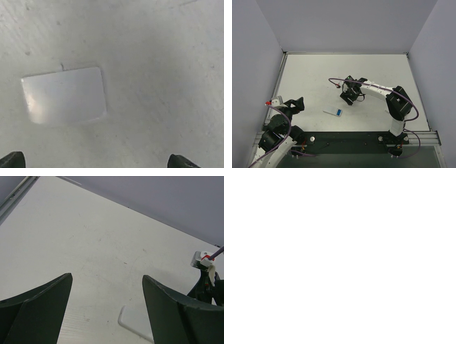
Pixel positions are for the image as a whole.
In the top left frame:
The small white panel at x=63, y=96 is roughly 0.035 metres across.
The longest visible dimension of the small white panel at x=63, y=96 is 0.049 metres.
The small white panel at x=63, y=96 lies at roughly 0.196 metres from the camera.
